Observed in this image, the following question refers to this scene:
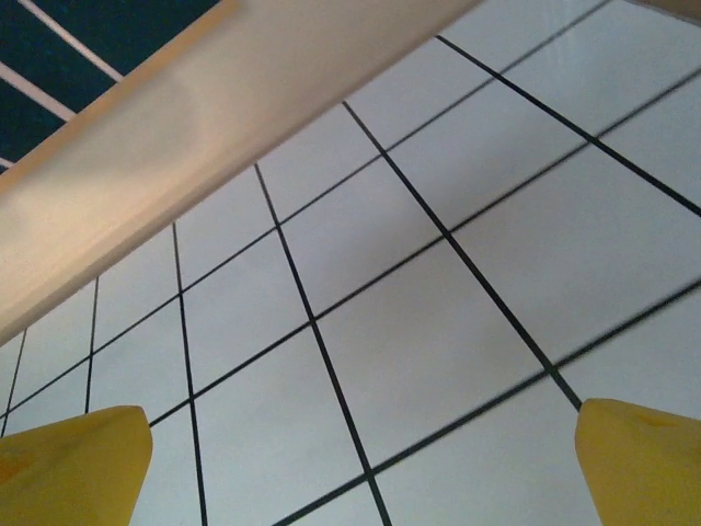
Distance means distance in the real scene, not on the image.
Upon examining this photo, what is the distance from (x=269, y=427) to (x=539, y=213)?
19.6cm

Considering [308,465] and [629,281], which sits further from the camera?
[308,465]

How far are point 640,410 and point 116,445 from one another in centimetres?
10.1

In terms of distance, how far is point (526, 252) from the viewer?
233 millimetres

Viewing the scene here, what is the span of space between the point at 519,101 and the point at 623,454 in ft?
0.88

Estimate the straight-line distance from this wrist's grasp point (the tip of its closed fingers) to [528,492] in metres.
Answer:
0.12

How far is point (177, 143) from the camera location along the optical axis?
1.325ft

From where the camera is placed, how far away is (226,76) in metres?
0.38

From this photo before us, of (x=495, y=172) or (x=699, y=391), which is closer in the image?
(x=699, y=391)

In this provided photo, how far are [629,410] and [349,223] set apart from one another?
0.24 m

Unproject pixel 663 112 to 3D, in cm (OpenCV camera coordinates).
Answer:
(17.5, -8.7, 23.9)

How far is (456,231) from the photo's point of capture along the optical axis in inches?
10.29

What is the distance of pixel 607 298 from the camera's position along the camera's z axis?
0.662ft

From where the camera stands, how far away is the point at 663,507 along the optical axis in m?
0.07

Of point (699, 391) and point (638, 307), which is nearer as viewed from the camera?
point (699, 391)

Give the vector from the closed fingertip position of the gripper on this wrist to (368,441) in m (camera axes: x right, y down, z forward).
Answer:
(0.007, 0.053, 0.126)

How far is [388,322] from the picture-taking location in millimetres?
250

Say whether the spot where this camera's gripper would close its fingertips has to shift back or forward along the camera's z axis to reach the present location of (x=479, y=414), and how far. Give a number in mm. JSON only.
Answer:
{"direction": "forward", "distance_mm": 108}

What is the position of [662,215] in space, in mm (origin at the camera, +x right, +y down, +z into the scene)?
(153, -26, 210)

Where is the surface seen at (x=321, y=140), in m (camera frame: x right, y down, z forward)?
(-0.025, -0.110, 0.376)

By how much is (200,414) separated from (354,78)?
32.1cm

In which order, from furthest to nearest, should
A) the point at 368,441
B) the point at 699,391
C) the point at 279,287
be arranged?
the point at 279,287 > the point at 368,441 > the point at 699,391

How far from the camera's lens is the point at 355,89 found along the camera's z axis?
39.7cm

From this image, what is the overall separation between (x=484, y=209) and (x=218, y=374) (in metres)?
0.20

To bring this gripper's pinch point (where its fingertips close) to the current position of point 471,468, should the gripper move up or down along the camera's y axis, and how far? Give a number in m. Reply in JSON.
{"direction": "down", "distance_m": 0.055}

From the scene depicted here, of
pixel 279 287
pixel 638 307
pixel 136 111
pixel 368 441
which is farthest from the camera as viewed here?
pixel 136 111

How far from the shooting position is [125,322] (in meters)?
0.37
